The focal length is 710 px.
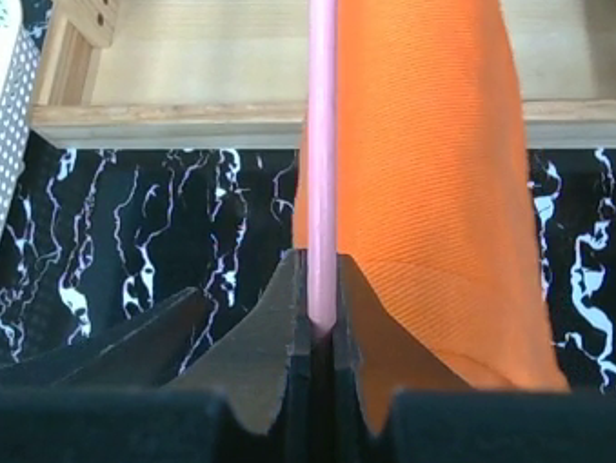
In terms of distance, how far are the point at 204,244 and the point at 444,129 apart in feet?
1.252

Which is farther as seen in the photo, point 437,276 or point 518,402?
point 437,276

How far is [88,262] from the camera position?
572mm

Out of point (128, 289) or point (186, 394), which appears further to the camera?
point (128, 289)

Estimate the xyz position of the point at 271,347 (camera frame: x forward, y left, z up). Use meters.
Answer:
(0.095, 0.005, -0.015)

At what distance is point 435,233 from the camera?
7.36 inches

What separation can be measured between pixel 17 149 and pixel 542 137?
415mm

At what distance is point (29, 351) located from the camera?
1.838 feet

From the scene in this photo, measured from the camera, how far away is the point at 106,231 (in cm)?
57.8

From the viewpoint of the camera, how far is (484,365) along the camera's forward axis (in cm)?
18.6

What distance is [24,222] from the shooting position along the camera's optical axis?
1.946ft

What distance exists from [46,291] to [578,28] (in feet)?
1.543

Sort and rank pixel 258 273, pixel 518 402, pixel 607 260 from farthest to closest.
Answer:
pixel 258 273
pixel 607 260
pixel 518 402

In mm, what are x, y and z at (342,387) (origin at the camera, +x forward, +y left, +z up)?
(83, -4, -18)

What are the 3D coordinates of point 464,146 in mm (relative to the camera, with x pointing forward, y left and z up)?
(200, -44, 24)

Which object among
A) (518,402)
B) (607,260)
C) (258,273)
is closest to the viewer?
(518,402)

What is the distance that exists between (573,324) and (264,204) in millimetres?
243

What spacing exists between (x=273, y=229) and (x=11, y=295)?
0.216m

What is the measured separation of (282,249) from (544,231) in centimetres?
19.4

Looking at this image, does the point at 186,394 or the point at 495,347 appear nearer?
the point at 186,394

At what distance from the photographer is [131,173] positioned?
588mm

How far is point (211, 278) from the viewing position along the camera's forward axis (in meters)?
0.549

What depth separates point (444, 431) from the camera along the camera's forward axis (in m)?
0.033
